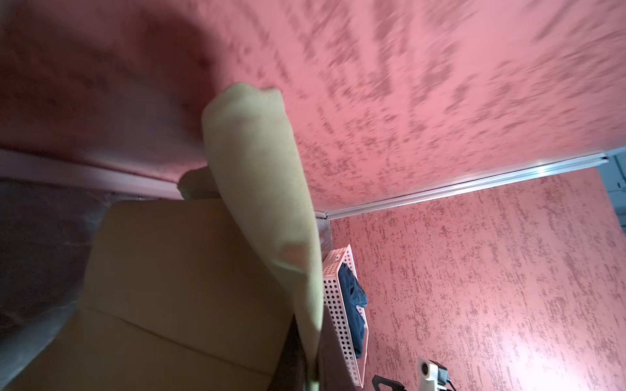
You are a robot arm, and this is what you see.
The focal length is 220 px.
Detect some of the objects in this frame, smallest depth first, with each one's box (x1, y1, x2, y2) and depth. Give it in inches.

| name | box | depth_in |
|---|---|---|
| white perforated plastic basket | [322, 245, 369, 387] | 25.3 |
| dark blue cloth | [338, 263, 367, 359] | 28.6 |

